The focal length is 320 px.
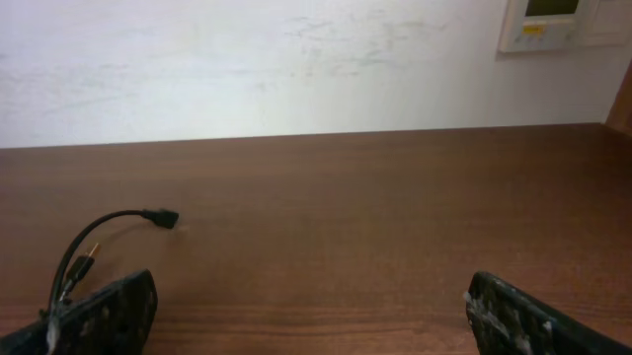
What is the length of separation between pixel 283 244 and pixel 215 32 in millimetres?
383

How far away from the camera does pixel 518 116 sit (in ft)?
1.99

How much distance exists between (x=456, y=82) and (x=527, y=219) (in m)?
0.30

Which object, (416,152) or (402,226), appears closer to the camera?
(402,226)

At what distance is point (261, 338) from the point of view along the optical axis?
0.26m

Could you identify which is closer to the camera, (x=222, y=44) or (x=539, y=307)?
(x=539, y=307)

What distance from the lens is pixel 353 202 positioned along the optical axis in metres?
0.42

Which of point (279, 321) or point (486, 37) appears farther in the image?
point (486, 37)

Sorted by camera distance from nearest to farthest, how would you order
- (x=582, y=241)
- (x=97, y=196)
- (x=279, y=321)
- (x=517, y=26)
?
(x=279, y=321) → (x=582, y=241) → (x=97, y=196) → (x=517, y=26)

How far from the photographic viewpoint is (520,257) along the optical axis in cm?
32.6

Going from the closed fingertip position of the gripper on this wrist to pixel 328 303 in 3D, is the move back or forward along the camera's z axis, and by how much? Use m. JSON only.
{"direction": "forward", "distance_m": 0.195}

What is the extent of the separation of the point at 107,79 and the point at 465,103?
65.3 cm

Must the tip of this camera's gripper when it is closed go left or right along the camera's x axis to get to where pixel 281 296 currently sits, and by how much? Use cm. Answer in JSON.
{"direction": "left", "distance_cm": 2.9}

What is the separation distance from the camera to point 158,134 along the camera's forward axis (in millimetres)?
621

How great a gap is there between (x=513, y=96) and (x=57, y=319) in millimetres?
694

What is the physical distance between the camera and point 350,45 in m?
0.55

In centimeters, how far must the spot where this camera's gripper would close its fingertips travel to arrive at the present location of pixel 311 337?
19.4

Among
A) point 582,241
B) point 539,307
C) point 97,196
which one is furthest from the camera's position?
point 97,196

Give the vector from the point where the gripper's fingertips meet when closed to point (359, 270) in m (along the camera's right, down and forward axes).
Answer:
(0.047, 0.060, 0.227)

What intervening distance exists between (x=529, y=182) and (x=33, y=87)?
0.84m

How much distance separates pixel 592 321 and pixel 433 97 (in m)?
0.42

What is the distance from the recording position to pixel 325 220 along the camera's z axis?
1.295ft

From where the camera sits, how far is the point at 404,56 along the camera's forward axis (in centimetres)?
55.3

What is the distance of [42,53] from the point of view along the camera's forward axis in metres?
0.55

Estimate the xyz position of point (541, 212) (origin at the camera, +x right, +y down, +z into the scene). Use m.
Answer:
(0.278, 0.044, 0.387)

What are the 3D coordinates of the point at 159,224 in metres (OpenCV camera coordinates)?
(-0.191, 0.060, 0.396)

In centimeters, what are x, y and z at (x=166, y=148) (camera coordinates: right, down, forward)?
(-27.7, -5.2, 60.3)
